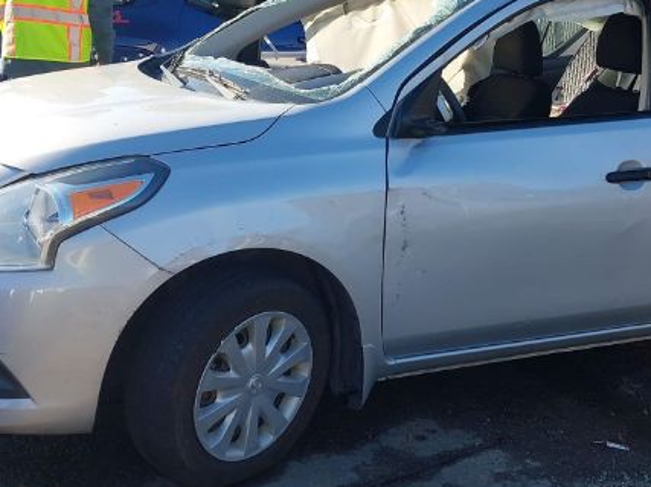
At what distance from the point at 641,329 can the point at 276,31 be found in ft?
6.44

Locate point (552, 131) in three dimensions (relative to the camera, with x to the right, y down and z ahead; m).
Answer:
(0.82, -0.40, 3.99)

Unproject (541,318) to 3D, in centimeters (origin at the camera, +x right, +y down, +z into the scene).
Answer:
(79, 28, 405)

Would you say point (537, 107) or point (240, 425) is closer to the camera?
point (240, 425)

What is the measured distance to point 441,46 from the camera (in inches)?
152

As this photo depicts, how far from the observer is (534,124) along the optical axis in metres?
3.99

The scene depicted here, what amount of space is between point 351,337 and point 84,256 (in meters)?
0.96

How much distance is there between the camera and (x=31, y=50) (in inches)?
242

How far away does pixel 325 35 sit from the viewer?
4.73 meters

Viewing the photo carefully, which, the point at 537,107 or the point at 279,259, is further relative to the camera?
the point at 537,107

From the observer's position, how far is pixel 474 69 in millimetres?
4422

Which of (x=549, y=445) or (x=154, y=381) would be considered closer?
(x=154, y=381)

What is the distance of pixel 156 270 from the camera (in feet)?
10.8

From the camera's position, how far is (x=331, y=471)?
3815 millimetres

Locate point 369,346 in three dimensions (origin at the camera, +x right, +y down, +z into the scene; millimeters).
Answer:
(149, 343, 3740)

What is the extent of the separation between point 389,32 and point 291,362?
138cm

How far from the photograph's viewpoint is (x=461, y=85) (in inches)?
171

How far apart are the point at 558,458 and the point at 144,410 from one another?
5.00 ft

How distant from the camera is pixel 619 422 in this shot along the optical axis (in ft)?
14.1

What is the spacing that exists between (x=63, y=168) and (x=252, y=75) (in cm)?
109

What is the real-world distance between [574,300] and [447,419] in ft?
2.22
